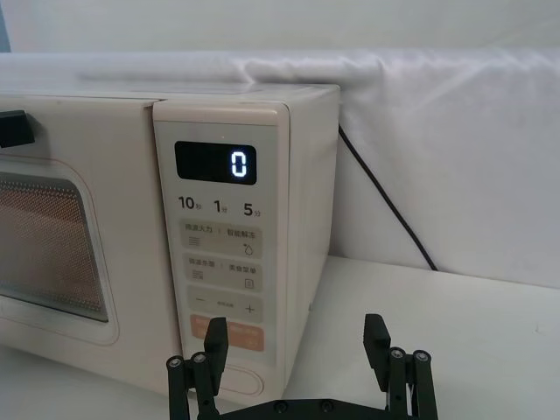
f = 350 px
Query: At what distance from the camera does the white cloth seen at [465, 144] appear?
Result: 16.8 inches
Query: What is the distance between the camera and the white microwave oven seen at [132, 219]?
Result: 9.5 inches
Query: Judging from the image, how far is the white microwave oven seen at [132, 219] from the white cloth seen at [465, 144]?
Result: 15.4 inches
